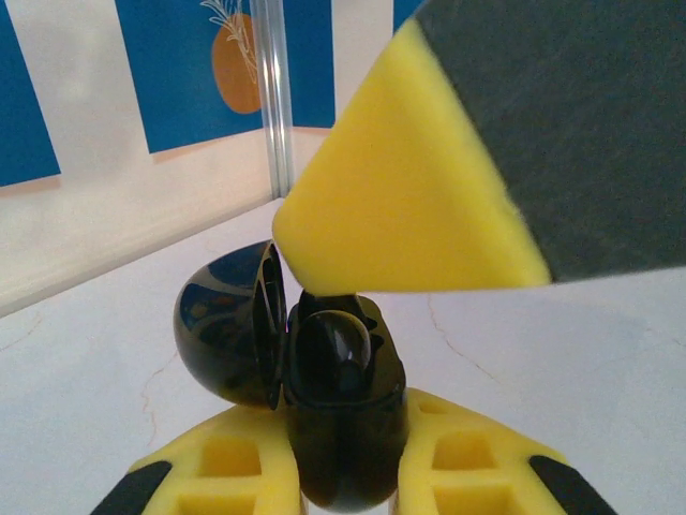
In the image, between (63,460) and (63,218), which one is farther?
(63,218)

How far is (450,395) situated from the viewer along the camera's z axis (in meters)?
0.327

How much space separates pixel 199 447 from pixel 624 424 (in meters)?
0.331

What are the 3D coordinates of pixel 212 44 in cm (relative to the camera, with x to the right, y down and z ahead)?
(-21.1, -33.8, 67.1)

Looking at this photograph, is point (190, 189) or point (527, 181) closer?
point (527, 181)

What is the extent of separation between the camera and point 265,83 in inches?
30.54

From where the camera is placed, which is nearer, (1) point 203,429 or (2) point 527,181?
(2) point 527,181

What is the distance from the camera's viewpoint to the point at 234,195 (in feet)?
2.515

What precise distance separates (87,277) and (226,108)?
0.351 metres

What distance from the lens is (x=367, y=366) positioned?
0.064 metres

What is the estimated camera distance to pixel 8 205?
46.9 cm

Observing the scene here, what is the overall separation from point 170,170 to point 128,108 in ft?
0.344

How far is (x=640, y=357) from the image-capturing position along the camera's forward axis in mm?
358

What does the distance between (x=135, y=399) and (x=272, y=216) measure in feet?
1.420

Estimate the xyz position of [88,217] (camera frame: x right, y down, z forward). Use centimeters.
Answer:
(-33.5, -4.9, 54.8)

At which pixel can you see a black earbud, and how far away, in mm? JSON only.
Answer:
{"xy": [334, 349], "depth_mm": 63}

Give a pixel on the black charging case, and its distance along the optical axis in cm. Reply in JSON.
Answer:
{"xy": [345, 461], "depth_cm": 6.4}

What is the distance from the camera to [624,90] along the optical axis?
4.5 centimetres

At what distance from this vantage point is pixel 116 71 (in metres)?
0.547
